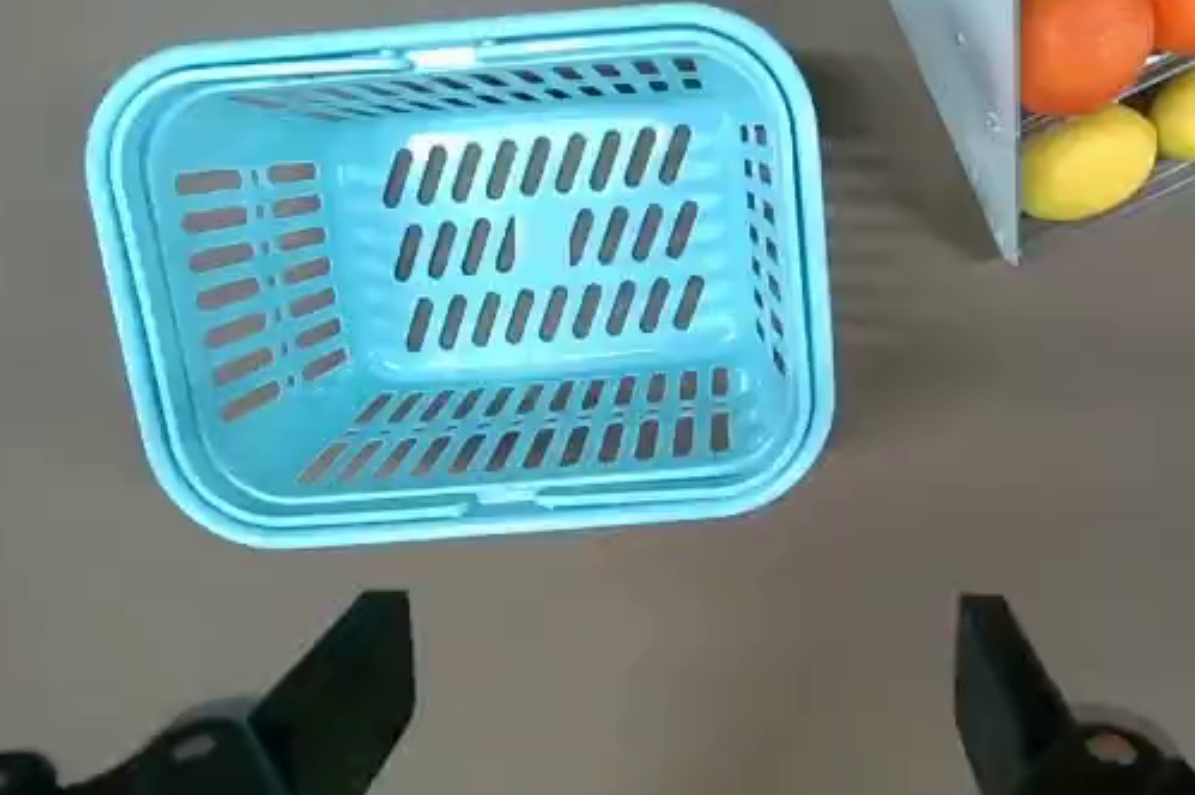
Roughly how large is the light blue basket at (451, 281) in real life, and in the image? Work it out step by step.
True span ≈ 31.7 cm
Edges: (117, 306), (821, 251)
Span in the image = √((821 - 117)² + (306 - 251)²) = 706 px
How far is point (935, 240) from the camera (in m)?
0.59
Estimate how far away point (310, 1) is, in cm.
56.1
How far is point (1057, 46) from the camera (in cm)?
41.6
